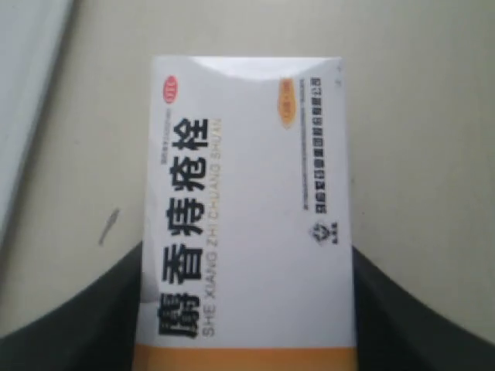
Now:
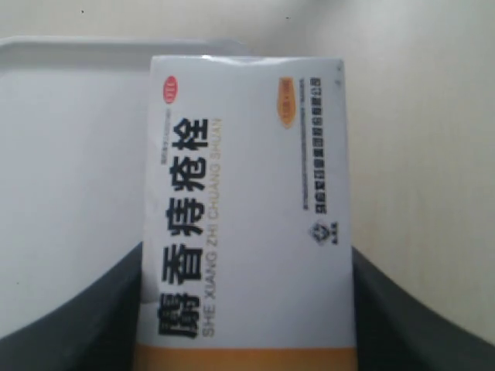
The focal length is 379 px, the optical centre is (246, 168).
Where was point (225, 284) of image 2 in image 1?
moved
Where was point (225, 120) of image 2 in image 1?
moved
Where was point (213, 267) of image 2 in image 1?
moved
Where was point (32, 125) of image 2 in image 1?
out of view
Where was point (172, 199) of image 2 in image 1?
moved
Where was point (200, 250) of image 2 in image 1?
moved
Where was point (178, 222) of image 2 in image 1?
moved
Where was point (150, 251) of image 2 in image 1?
moved
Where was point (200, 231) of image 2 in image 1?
moved
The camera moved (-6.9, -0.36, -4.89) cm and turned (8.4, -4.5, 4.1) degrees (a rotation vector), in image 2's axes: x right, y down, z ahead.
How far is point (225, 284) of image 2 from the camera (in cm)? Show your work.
Match in image 1: it moved, so can't triangulate
Depth by eye ~ 8.9 cm
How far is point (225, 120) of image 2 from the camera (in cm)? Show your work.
Match in image 1: it moved, so can't triangulate
Depth by eye ~ 9.9 cm
